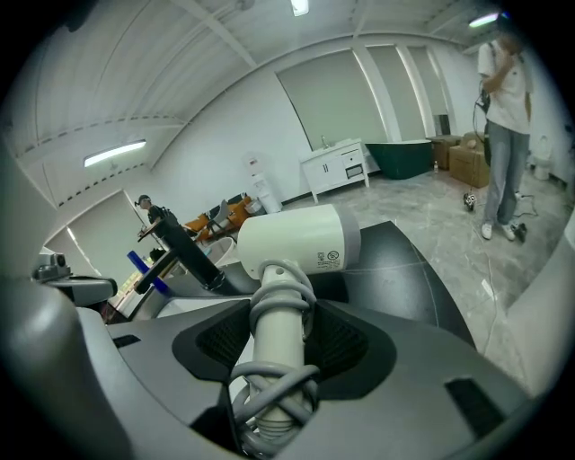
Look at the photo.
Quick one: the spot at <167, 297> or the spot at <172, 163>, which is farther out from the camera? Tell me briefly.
The spot at <172, 163> is the more distant one.
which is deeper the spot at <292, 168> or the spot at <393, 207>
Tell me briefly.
The spot at <292, 168>, it's more distant.
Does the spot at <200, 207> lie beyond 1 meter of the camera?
yep
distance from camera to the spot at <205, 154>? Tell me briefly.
2.36 meters or so.
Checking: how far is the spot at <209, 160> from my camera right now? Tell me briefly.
Close to 2.44 meters.
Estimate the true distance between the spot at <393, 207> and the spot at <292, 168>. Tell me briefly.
Best guess: 1.81 meters.
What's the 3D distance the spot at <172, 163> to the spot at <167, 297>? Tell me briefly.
I'd say 3.75 meters.
